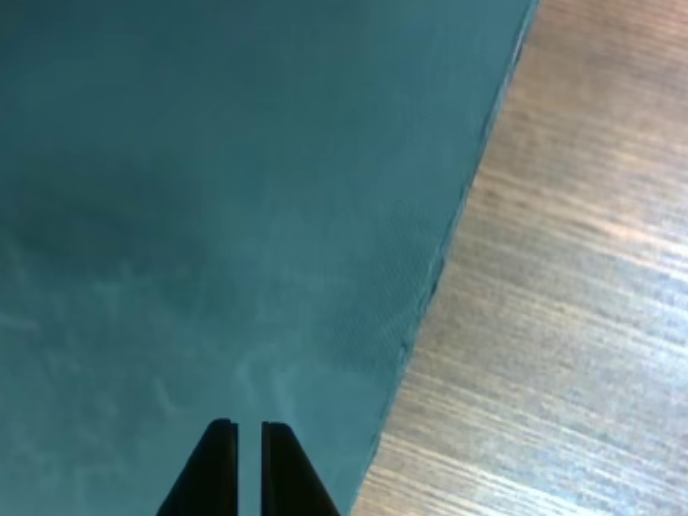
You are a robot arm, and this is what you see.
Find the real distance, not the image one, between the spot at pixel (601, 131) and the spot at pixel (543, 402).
Around 8.9 cm.

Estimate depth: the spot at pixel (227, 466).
7.7 cm, roughly.

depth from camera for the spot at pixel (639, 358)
Estimated at 20.6 cm.

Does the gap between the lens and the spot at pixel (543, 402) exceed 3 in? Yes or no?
yes

